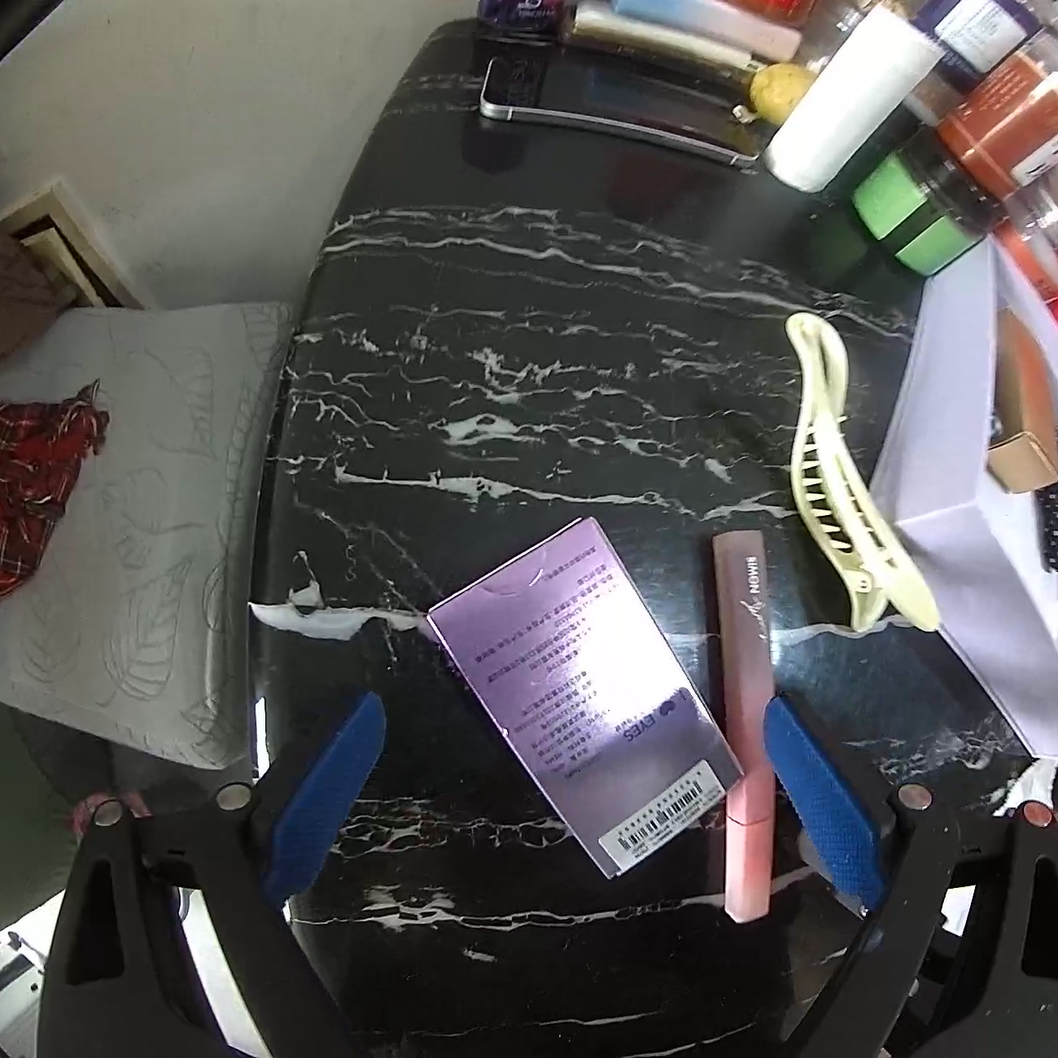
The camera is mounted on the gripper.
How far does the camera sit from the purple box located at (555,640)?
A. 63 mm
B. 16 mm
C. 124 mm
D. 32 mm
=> C. 124 mm
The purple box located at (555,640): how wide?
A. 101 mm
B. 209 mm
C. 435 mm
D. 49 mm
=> D. 49 mm
